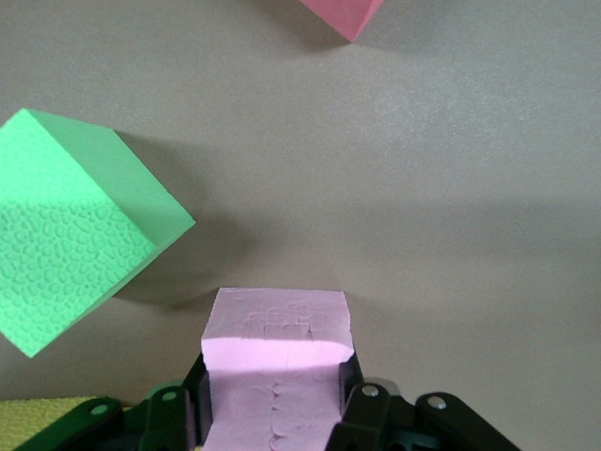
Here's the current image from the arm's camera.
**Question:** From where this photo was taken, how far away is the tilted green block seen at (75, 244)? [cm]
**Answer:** 11.6 centimeters

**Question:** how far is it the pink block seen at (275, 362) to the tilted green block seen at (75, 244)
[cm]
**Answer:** 7.7 centimeters

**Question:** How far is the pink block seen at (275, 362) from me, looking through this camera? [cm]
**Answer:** 12.6 centimeters

